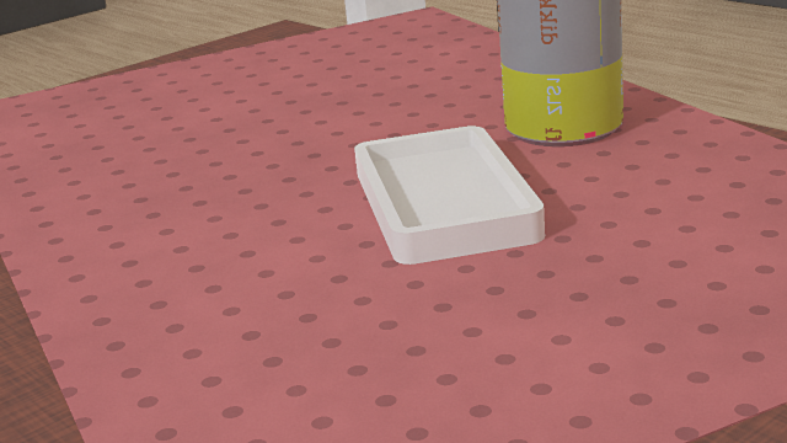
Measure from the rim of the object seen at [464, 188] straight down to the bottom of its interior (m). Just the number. 0.01
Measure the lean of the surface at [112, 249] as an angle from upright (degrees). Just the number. 90
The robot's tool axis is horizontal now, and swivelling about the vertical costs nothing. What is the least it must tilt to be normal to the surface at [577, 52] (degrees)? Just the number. 0
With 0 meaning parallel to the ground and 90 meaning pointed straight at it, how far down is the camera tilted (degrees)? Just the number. 24
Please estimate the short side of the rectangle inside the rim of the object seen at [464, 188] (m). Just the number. 0.06
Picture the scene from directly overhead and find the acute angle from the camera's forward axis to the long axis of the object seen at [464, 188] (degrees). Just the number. 8
